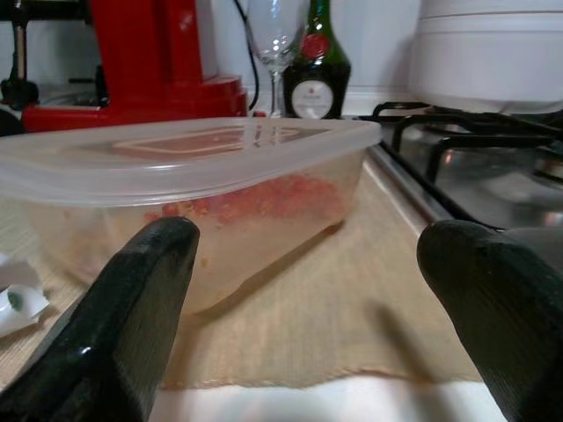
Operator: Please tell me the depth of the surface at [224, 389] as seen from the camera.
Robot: The camera is 12 cm from the surface at [224, 389].
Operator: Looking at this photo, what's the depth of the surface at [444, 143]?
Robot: Somewhere near 28 cm.
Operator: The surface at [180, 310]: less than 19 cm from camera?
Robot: Yes.
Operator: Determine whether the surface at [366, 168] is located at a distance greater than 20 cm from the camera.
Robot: Yes.
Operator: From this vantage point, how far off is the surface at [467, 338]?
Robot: It's roughly 8 cm from the lens.
